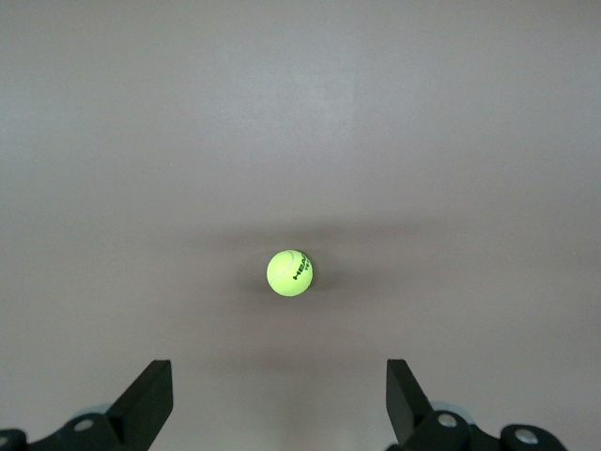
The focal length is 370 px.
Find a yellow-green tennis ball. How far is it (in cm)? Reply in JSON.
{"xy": [288, 268], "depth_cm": 47.6}
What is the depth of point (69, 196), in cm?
55.0
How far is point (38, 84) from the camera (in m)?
0.518
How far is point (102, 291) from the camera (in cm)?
58.0
